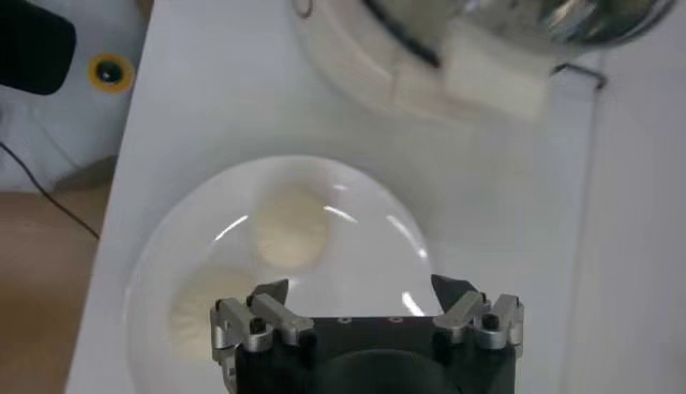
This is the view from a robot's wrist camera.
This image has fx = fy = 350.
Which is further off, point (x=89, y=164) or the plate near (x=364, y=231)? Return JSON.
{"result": "point (x=89, y=164)"}
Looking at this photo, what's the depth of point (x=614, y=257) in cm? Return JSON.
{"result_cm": 46.6}
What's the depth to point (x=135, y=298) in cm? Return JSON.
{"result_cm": 30.8}
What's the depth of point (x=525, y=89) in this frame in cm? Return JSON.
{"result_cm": 23.3}
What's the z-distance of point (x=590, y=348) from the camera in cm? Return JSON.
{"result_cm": 47.2}
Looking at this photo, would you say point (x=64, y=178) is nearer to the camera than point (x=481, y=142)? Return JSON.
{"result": false}
